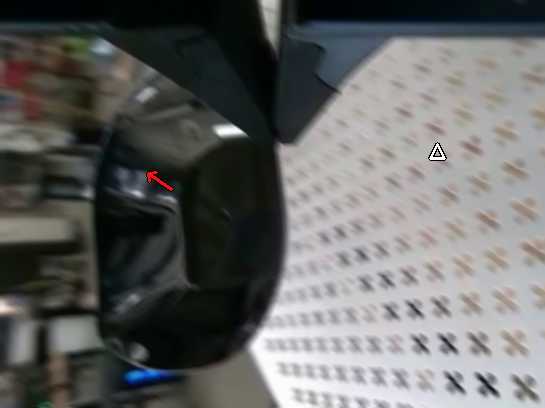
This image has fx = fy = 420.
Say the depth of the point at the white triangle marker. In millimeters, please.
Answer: I'd say 128 millimetres.
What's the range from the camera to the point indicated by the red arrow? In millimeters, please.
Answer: It's 150 millimetres away.
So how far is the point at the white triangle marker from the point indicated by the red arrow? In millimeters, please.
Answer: About 97 millimetres, straight-line.
